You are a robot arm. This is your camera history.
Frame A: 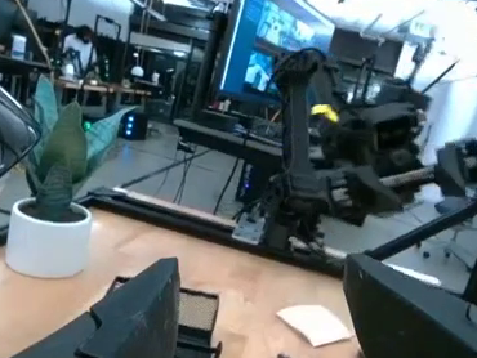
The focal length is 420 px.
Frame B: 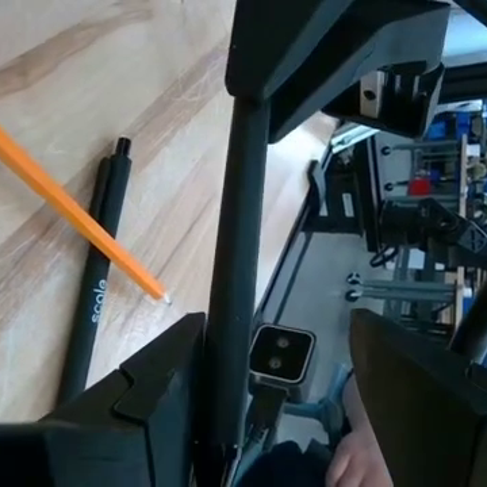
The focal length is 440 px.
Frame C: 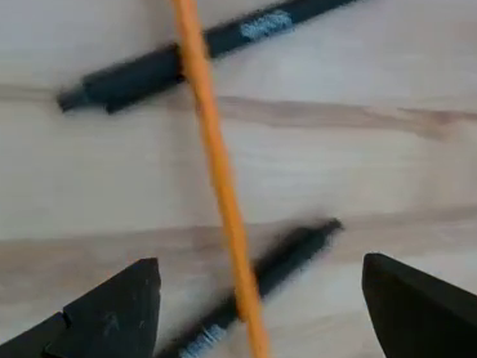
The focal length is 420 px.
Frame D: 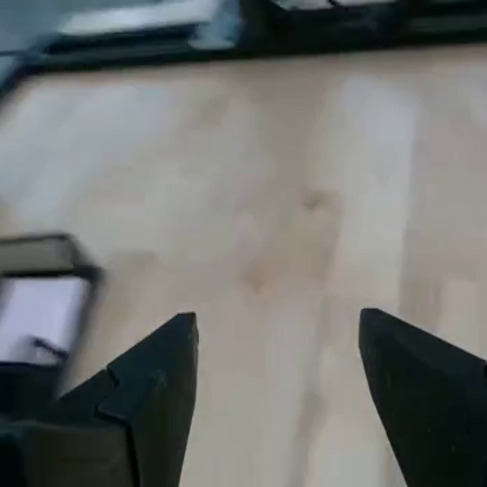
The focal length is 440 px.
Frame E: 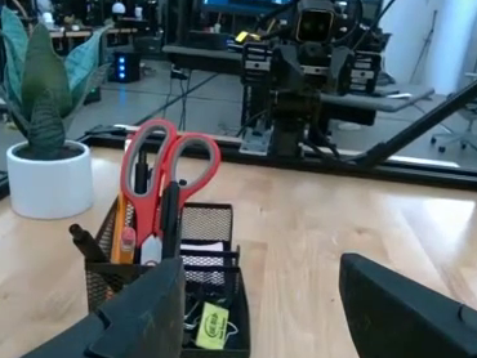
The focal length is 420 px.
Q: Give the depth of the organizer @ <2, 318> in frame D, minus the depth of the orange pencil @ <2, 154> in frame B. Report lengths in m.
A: 0.214
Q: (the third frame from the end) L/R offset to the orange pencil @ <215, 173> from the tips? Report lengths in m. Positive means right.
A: -0.012
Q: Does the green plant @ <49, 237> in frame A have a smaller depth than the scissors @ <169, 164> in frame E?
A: no
